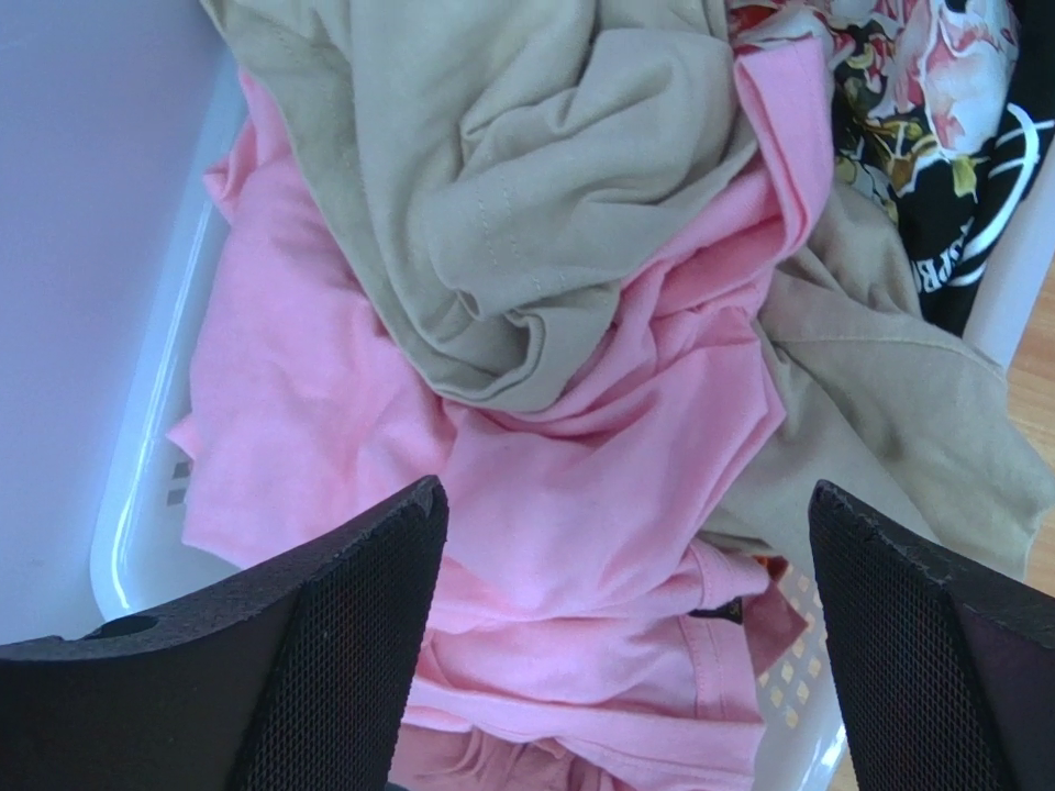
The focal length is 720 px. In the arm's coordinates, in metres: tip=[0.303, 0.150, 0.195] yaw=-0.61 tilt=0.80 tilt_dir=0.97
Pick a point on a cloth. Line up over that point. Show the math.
Cloth: pixel (509, 127)
Going straight down, the gripper lands at: (629, 458)
Error right in the picture: about -0.033 m
Error up in the picture: about 0.091 m
Picture right, in the arm's axes = (cos(yaw), sin(yaw)) = (cos(-0.61), sin(-0.61)) = (0.820, -0.573)
Picture up, in the arm's axes = (-sin(yaw), cos(yaw)) = (0.573, 0.820)
Move = error right * picture right + error up * picture up = -0.033 * (0.820, -0.573) + 0.091 * (0.573, 0.820) = (0.025, 0.094) m
Goal = tip + move = (0.303, 0.150) + (0.025, 0.094) = (0.328, 0.244) m
Distance to move = sqrt(0.025^2 + 0.094^2) = 0.097 m
Already lined up (within 0.02 m)? 0.097 >= 0.02, so no
